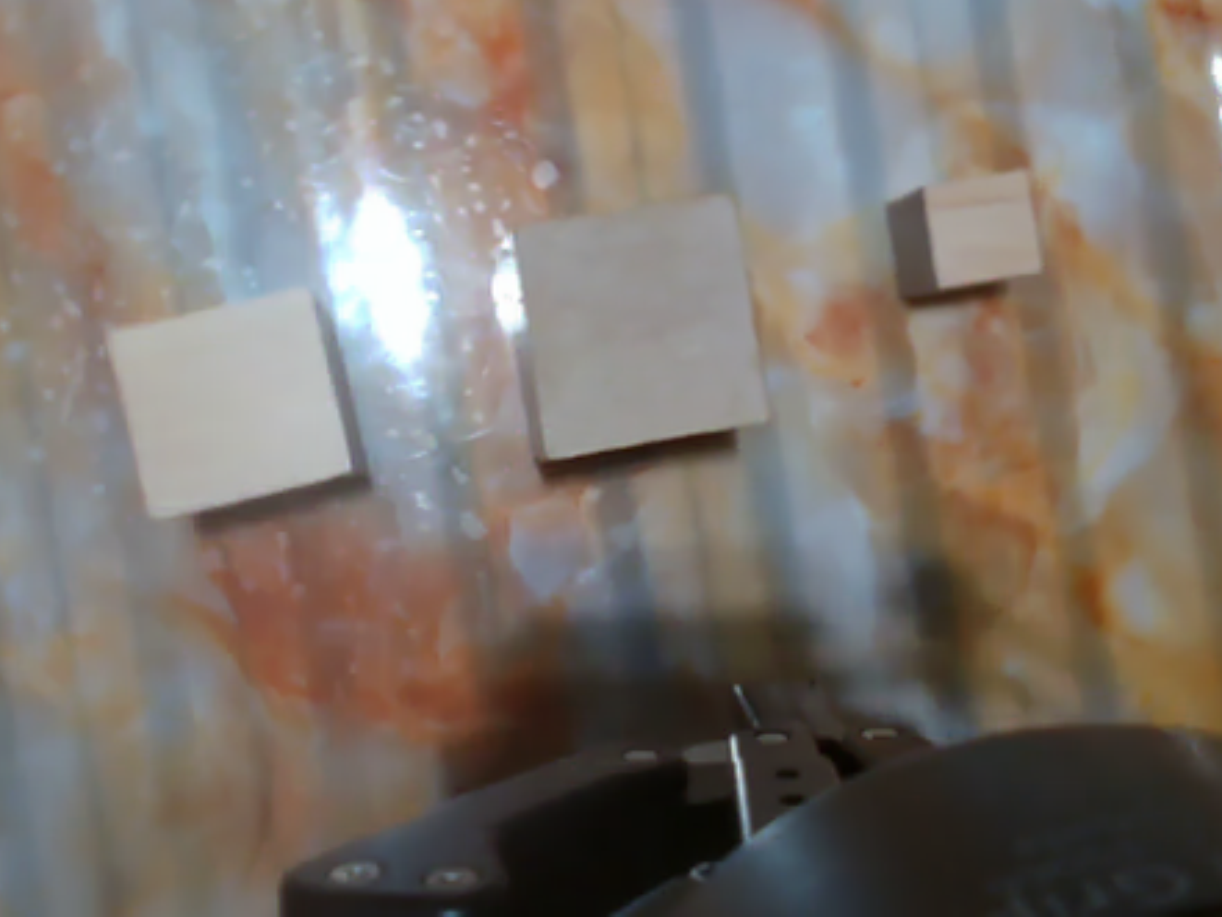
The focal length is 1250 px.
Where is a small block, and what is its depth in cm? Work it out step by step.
Pixel: (231, 386)
Edge pixels: (128, 428), (338, 378)
Span in the image = √((338 - 128)² + (428 - 378)²) = 216 px
True span ≈ 5.2 cm
Distance from the camera = focal length · true span / span in the image = 1250 · 5.2 / 216 = 30.1 cm
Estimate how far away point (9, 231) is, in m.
0.351
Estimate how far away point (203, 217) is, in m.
0.356
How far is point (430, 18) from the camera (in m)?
0.363
